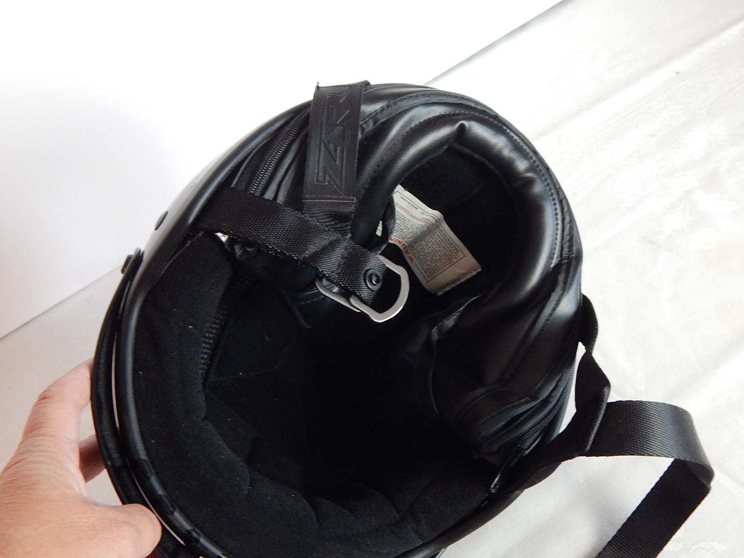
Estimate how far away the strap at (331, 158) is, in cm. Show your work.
Edges: (341, 85), (326, 226)
Physical span: about 7.0 cm
Span in pixels = sqrt((341 - 326)^2 + (226 - 85)^2) = 142 px
Focal length: about 820 px
Depth = focal length * physical span / span in pixels = 820 * 7.0 / 142 = 40.4 cm
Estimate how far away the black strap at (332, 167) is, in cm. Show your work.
Edges: (342, 85), (327, 226)
Physical span: about 7.0 cm
Span in pixels = sqrt((342 - 327)^2 + (226 - 85)^2) = 142 px
Depth = focal length * physical span / span in pixels = 820 * 7.0 / 142 = 40.4 cm
